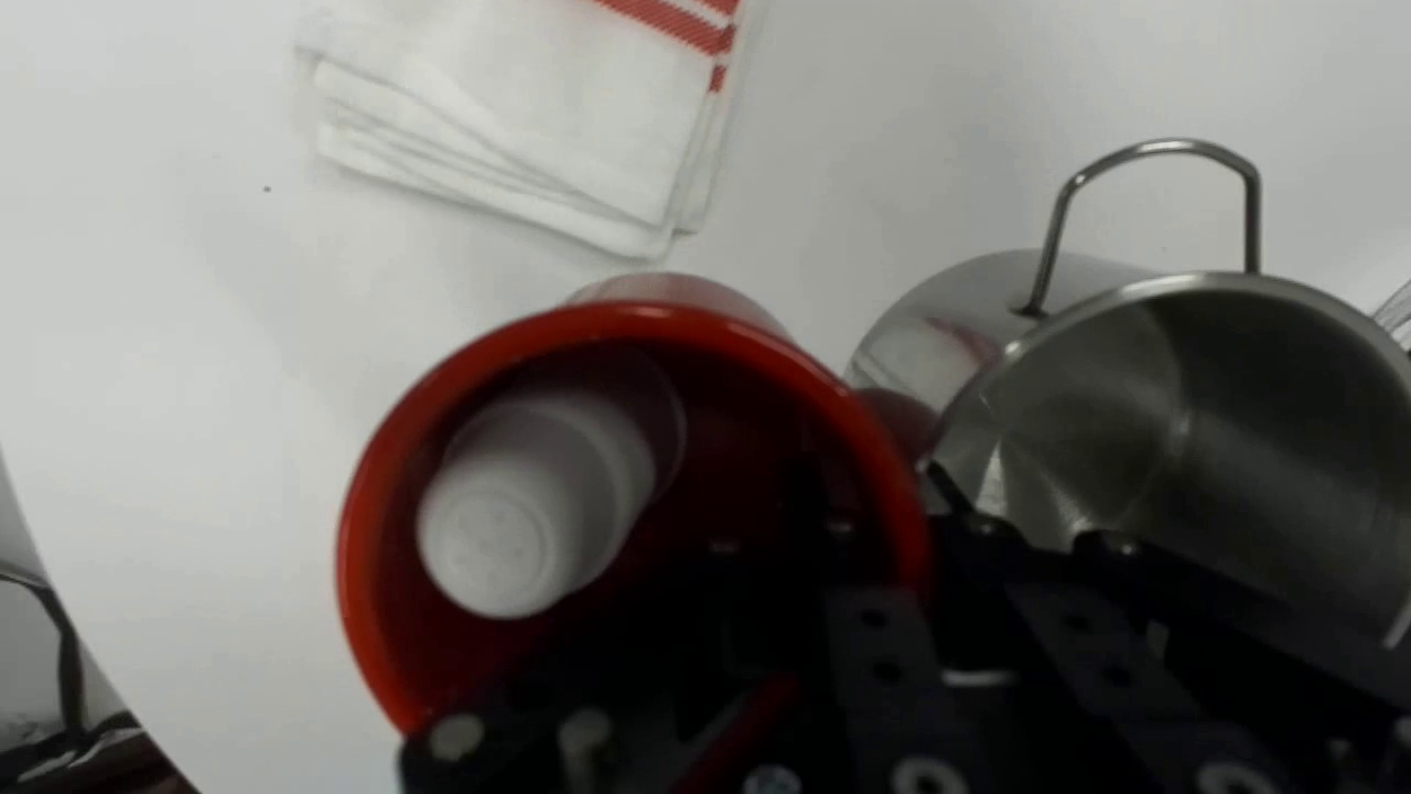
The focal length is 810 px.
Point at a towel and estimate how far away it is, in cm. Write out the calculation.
Location: (551, 111)
Opposite edges: (318, 131), (723, 131)
Span in pixels = 723 − 318 = 405 px
Actual span ≈ 15.6 cm
Distance from the camera = focal length × actual span / span in pixels = 810 × 15.6 / 405 = 31.2 cm
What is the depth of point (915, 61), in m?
0.315
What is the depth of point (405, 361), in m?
0.364
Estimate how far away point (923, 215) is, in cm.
33.9
